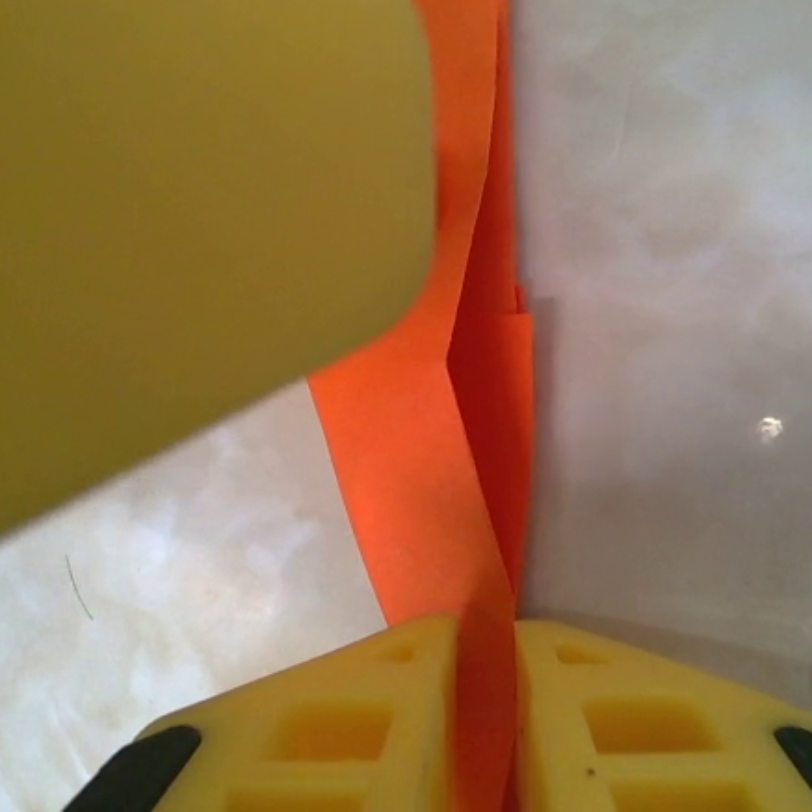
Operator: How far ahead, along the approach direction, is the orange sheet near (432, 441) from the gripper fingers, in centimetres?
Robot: 2
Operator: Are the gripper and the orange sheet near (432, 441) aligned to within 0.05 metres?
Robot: Yes.
